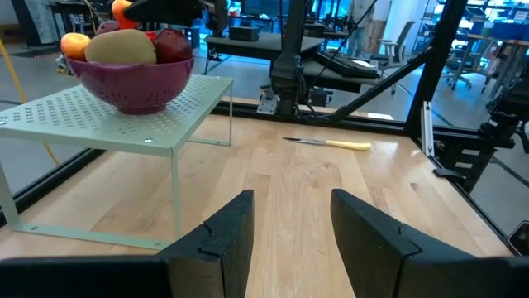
If I wanted my jaws lined up with the small pale green perforated stand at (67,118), how far would I slide sideways?
=> 10.0 inches left.
What's the move from fingertips to the dark red colander bowl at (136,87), per gripper axis?
=> 6.1 inches left; 0.8 inches up; 8.1 inches forward.
To have my jaws aim straight at the orange fruit at (74,40), which way in my camera view: up or down?
=> Up.
how far sideways is the orange fruit at (74,40) from the tool tip
=> 8.6 inches left.
